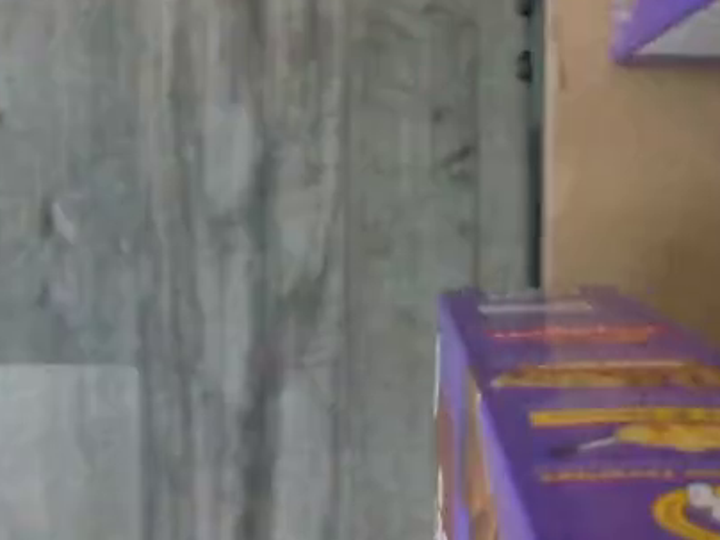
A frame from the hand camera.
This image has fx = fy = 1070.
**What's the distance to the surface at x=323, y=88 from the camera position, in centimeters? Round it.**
39 cm

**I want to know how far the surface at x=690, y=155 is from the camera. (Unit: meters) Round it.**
0.32 m

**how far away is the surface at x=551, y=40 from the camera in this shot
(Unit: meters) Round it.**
0.32 m

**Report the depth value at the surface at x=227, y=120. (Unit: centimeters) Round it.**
39 cm

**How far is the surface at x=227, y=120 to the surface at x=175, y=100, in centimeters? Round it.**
2 cm

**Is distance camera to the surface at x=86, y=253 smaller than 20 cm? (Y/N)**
N

